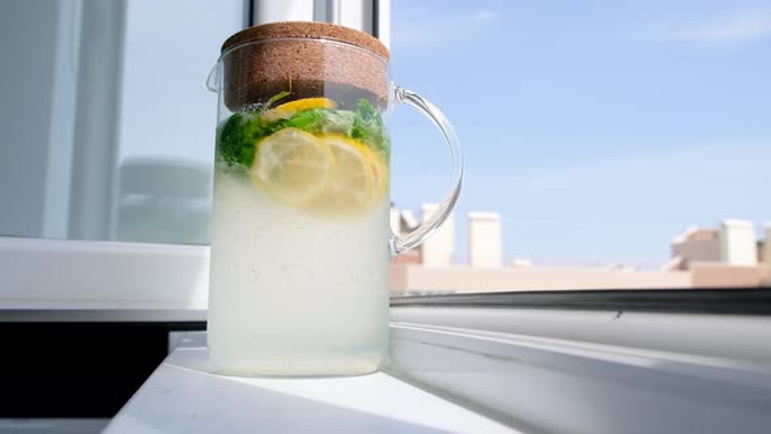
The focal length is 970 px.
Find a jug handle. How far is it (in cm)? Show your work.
Location: (455, 171)
Opposite edges: (427, 238), (431, 103)
Span in the image = √((431 - 427)² + (238 - 103)²) = 135 px
Actual span ≈ 8.9 cm
Depth = focal length × actual span / span in the image = 970 × 8.9 / 135 = 63.9 cm
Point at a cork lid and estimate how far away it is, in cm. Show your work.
Location: (309, 34)
Opposite edges: (228, 38), (387, 49)
Span in the image = √((387 - 228)² + (49 - 38)²) = 159 px
Actual span ≈ 9.8 cm
Depth = focal length × actual span / span in the image = 970 × 9.8 / 159 = 59.8 cm
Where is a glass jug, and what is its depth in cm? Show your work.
Location: (306, 200)
Opposite edges: (298, 373), (314, 22)
Span in the image = √((314 - 298)² + (373 - 22)²) = 351 px
Actual span ≈ 20.9 cm
Depth = focal length × actual span / span in the image = 970 × 20.9 / 351 = 57.8 cm
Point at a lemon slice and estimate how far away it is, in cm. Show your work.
Location: (293, 166)
Opposite edges: (255, 158), (333, 174)
Span in the image = √((333 - 255)² + (174 - 158)²) = 80 px
Actual span ≈ 4.7 cm
Depth = focal length × actual span / span in the image = 970 × 4.7 / 80 = 57.0 cm
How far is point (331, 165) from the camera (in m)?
0.57
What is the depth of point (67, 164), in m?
0.95
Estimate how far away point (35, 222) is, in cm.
92.7
